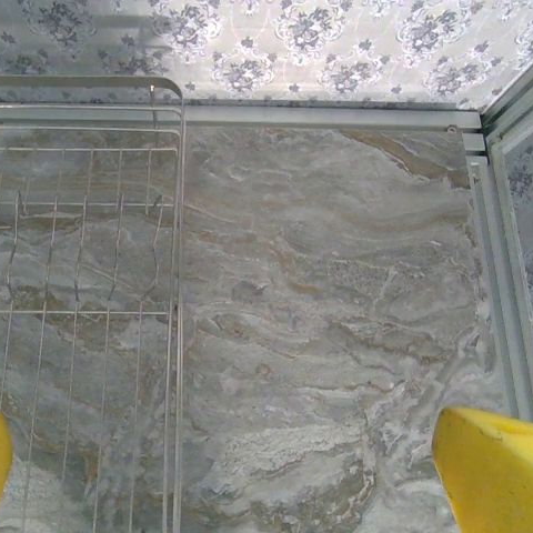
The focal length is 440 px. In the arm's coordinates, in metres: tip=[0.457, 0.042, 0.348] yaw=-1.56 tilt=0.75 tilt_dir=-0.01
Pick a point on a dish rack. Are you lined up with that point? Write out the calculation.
Dish rack: pixel (22, 227)
Going straight down, the gripper lands at: (214, 412)
Gap right in the image ≈ -0.197 m
Gap up in the image ≈ 0.185 m
Image right, in the arm's axes = (cos(yaw), sin(yaw)) = (cos(-1.56), sin(-1.56)) = (0.011, -1.000)
Image up, in the arm's axes = (-sin(yaw), cos(yaw)) = (1.000, 0.011)
Move = gap right * image right + gap up * image up = -0.197 * (0.011, -1.000) + 0.185 * (1.000, 0.011) = (0.183, 0.199) m
Goal = tip + move = (0.457, 0.042) + (0.183, 0.199) = (0.640, 0.241) m
Distance to move = sqrt(0.183^2 + 0.199^2) = 0.270 m
Lined up (within 0.02 m)? 0.270 >= 0.02, so no
